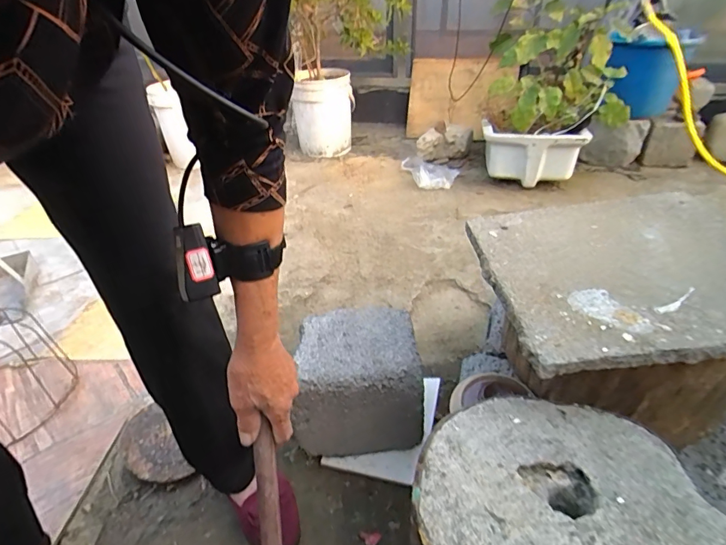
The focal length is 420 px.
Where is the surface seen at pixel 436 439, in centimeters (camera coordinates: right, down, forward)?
(7.7, 17.6, 44.5)

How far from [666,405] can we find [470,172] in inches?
53.93

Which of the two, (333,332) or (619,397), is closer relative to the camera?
(619,397)

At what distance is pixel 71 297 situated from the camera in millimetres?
1159

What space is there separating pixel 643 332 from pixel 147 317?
0.562m

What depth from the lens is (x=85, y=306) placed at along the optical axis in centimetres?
113.5

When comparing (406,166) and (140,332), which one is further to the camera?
(406,166)

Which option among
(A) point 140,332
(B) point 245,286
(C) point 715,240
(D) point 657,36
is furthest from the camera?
(D) point 657,36

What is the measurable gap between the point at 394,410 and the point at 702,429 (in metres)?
0.424

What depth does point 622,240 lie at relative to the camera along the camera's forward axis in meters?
0.648

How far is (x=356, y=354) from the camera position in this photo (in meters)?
0.713

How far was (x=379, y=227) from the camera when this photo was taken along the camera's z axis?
1459mm

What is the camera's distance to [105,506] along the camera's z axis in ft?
2.365

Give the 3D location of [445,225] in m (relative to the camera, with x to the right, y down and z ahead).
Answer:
(0.282, -0.161, 1.444)

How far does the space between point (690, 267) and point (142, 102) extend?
2.389 ft

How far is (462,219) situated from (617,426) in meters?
1.044

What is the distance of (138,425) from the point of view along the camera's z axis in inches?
31.60

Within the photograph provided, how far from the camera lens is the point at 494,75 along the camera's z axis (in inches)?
70.76

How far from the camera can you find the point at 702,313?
0.492 metres

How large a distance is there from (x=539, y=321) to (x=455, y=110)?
171.8 cm

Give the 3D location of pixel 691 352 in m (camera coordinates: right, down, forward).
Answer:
(0.347, 0.084, 0.447)

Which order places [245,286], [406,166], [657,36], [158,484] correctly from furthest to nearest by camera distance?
[406,166] > [657,36] > [158,484] > [245,286]
